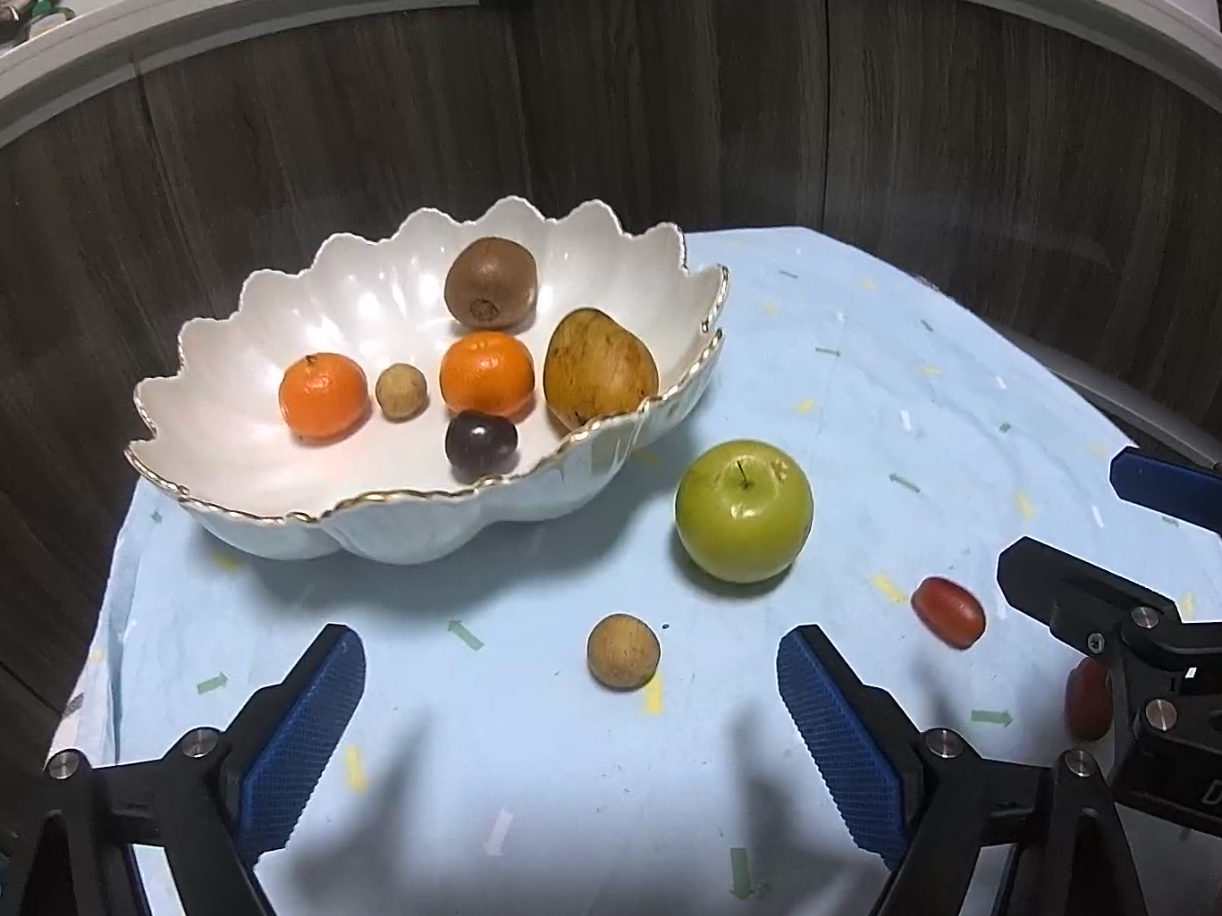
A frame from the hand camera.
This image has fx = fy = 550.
[request] Tell me how wide the rough tan longan seen at (622, 651) is. Roughly is fine.
[reply] about 1 in
[request] What's the depth of the bowl seen at (218, 442) in this frame? Roughly is fine.
[reply] about 9 in
[request] between the rough tan longan seen at (622, 651) and the small table seen at (889, 370) which is further from camera
[reply] the small table
[request] Find which of the shiny green apple seen at (743, 510) and the fuzzy kiwi seen at (489, 282) lies farther from the camera.
[reply] the fuzzy kiwi
